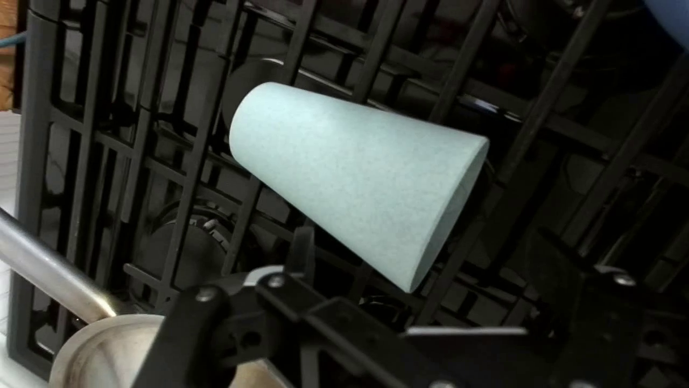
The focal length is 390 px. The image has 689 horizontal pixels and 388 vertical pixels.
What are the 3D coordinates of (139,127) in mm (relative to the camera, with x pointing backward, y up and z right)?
(-309, 53, -163)

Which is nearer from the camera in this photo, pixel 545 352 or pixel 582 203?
pixel 545 352

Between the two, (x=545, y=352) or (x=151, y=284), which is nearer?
(x=545, y=352)

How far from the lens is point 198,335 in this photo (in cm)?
9.2

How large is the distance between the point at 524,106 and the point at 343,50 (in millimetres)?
119

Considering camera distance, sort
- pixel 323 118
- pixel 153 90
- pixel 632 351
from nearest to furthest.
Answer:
pixel 632 351, pixel 323 118, pixel 153 90

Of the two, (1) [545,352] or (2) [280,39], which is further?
(2) [280,39]

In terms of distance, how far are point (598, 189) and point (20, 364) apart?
1.901 feet

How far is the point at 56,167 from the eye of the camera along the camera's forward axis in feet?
1.176

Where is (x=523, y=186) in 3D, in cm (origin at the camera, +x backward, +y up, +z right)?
(-25.3, 0.6, 11.3)

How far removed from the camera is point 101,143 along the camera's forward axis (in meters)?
0.330

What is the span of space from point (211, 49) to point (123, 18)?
7.0 cm

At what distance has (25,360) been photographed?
43.3cm

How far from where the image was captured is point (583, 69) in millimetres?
224

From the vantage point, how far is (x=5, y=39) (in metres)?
0.445

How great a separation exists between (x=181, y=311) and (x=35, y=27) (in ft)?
1.110

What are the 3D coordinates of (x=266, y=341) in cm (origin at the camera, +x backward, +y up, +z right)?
(-11.6, -4.3, -2.4)

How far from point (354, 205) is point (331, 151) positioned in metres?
0.029

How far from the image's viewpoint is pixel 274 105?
0.708 ft

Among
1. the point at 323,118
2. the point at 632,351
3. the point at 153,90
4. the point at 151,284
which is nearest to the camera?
the point at 632,351

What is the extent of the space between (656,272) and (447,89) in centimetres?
16.2

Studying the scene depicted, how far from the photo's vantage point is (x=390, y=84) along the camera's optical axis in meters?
0.253

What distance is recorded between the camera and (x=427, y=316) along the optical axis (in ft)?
0.917
